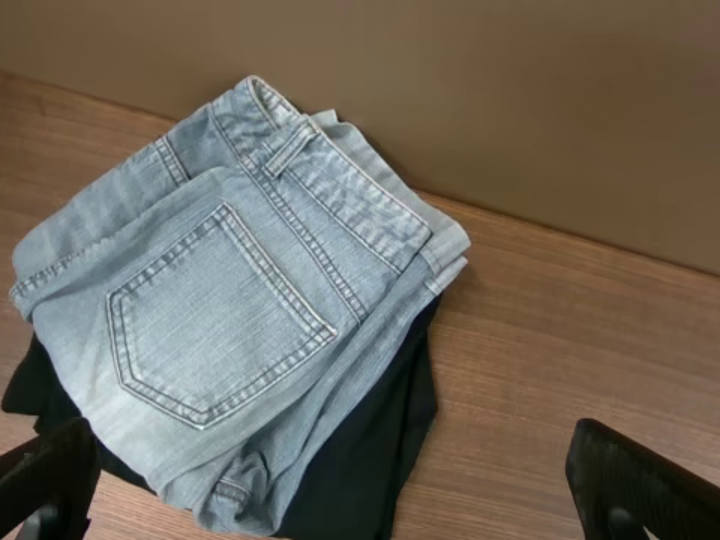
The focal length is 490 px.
Which side edge of the image, right or left, would the stitched pocket reach first if pushed sideways along the shortest route out? Answer: left
Is the strip of image to the left of the pale blue denim jeans @ (231, 275) wider than the strip to its right? Answer: no
